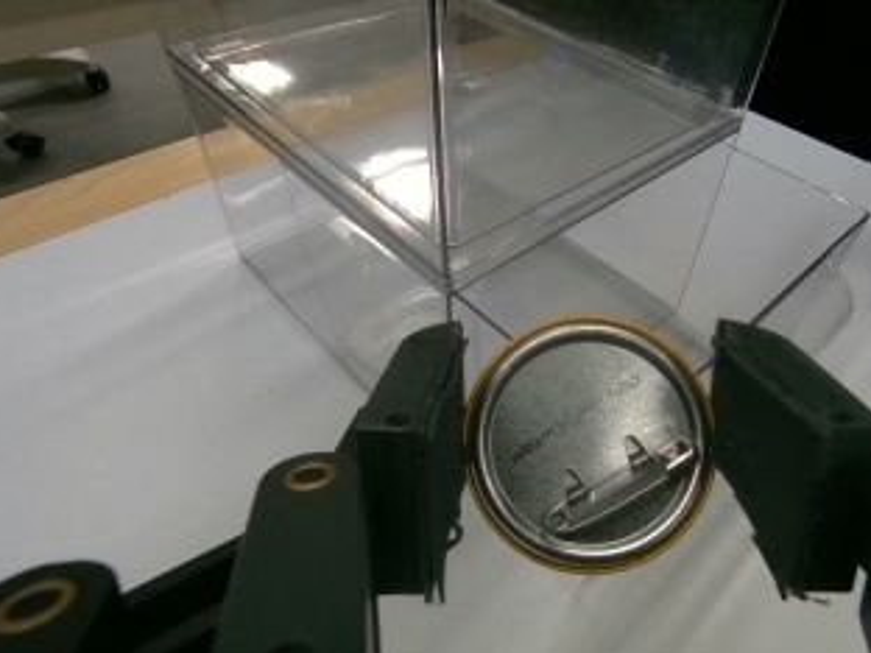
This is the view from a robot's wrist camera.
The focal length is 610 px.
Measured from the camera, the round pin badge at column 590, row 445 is 100 mm away.
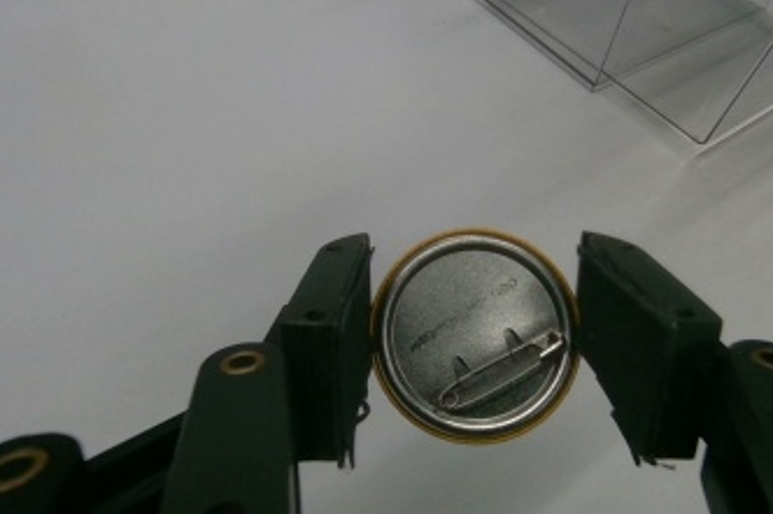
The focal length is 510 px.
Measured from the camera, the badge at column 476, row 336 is 101 mm away.
